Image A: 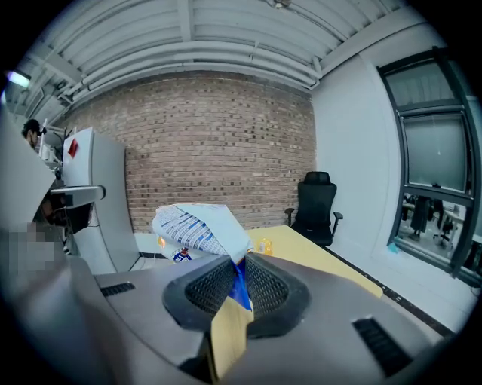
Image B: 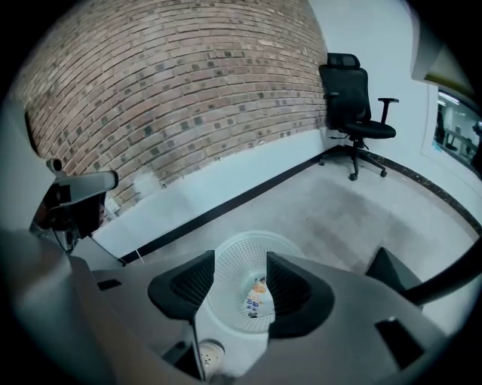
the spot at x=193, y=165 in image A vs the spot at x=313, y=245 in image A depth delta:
780 millimetres
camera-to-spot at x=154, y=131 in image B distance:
460 millimetres
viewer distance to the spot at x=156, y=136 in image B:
476 millimetres
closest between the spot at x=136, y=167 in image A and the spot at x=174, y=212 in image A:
the spot at x=174, y=212 in image A
